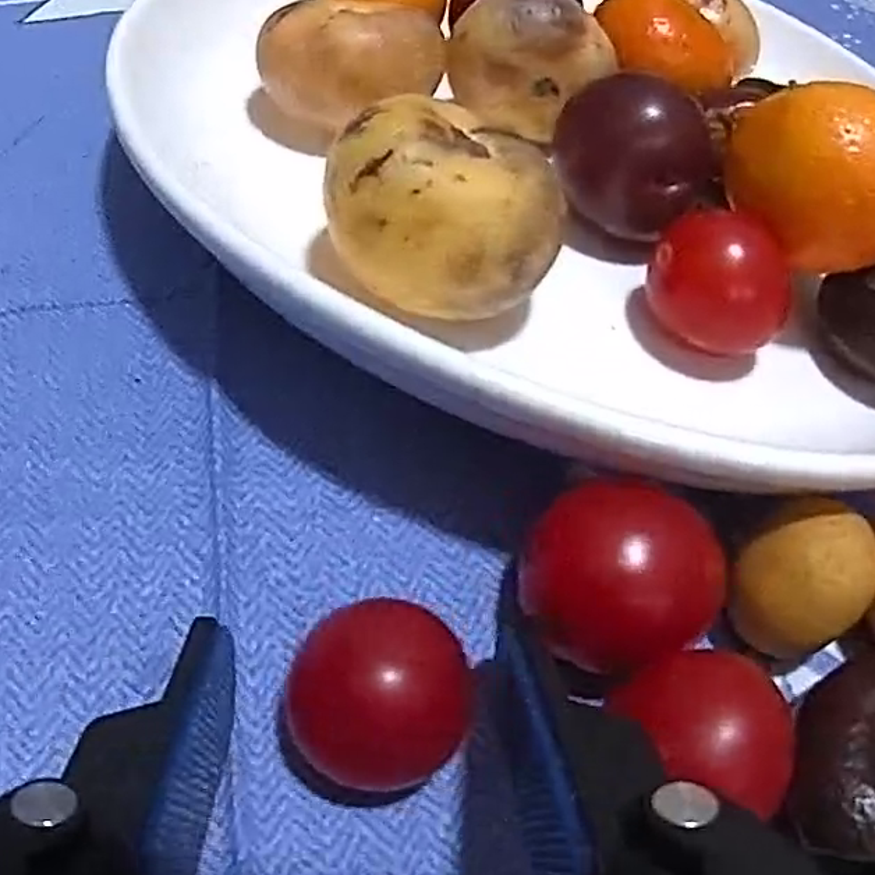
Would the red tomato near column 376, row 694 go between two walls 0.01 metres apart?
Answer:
No.
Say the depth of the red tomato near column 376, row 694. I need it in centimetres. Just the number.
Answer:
11
